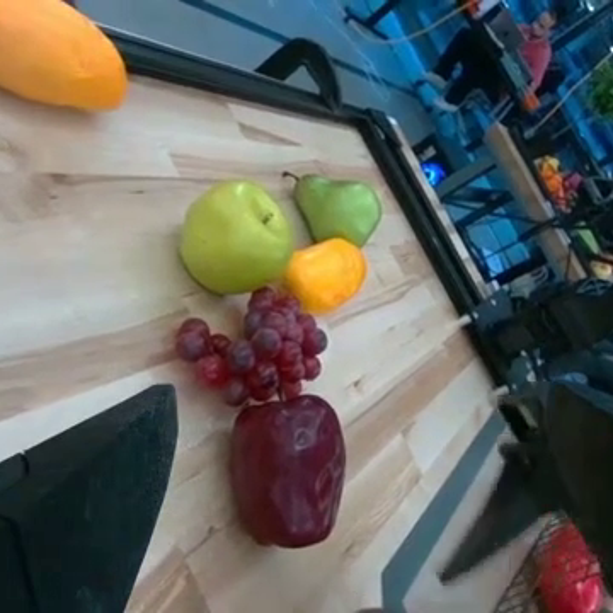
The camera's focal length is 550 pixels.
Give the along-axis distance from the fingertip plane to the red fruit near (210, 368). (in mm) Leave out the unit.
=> 201
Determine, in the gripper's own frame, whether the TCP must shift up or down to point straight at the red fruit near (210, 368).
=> down
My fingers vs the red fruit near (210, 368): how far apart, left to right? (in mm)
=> 71 left
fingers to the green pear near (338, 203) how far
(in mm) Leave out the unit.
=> 419
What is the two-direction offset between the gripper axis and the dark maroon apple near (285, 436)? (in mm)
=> 25 left / 112 down
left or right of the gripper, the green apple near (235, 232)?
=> left
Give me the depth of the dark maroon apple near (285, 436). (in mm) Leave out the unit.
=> 302
